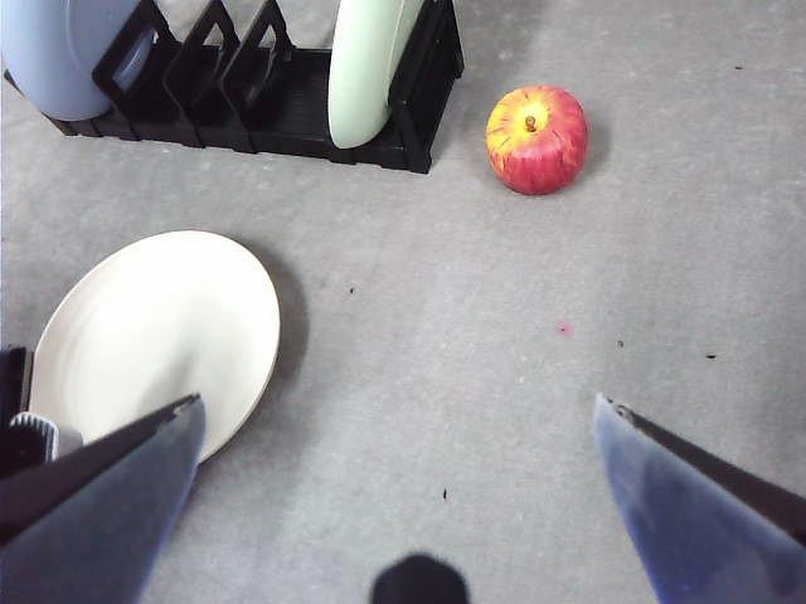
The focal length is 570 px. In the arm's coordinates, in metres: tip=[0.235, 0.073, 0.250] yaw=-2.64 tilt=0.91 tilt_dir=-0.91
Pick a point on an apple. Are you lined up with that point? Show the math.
Apple: at (535, 125)
Where the gripper would land if it went straight down: (490, 541)
Gap right in the image ≈ 0.053 m
Gap up in the image ≈ 0.253 m
Image right, in the arm's axes = (cos(yaw), sin(yaw)) = (cos(-2.64), sin(-2.64)) = (-0.877, -0.481)
Image up, in the arm's axes = (-sin(yaw), cos(yaw)) = (0.481, -0.877)
Move = gap right · image right + gap up · image up = 0.053 · (-0.877, -0.481) + 0.253 · (0.481, -0.877) = (0.075, -0.247) m
Goal = tip + move = (0.235, 0.073) + (0.075, -0.247) = (0.310, -0.174) m
Length of the move = √(0.075² + (-0.247)²) = 0.258 m
Lined up (within 0.02 m)? 0.258 ≥ 0.02, so no
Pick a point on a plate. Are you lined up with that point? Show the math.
Plate: at (171, 320)
Where the gripper would land if it went straight down: (490, 541)
Gap right in the image ≈ -0.241 m
Gap up in the image ≈ 0.168 m
Image right, in the arm's axes = (cos(yaw), sin(yaw)) = (cos(-2.64), sin(-2.64)) = (-0.877, -0.481)
Image up, in the arm's axes = (-sin(yaw), cos(yaw)) = (0.481, -0.877)
Move = gap right · image right + gap up · image up = -0.241 · (-0.877, -0.481) + 0.168 · (0.481, -0.877) = (0.292, -0.031) m
Goal = tip + move = (0.235, 0.073) + (0.292, -0.031) = (0.527, 0.042) m
Length of the move = √(0.292² + (-0.031)²) = 0.294 m
Lined up (within 0.02 m)? 0.294 ≥ 0.02, so no
